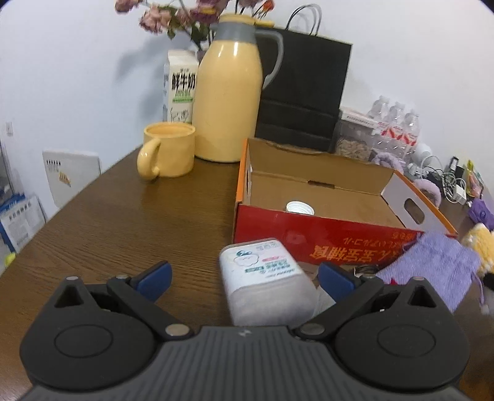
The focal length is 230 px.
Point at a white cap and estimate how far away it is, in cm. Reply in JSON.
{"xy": [302, 206], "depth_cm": 32.7}
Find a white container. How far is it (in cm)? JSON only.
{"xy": [268, 290], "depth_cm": 15.9}
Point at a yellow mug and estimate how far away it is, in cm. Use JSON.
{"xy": [167, 152], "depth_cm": 36.0}
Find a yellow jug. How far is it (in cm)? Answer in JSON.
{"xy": [228, 85], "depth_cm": 38.8}
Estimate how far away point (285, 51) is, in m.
0.468
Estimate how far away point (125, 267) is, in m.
0.216
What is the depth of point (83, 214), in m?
0.270
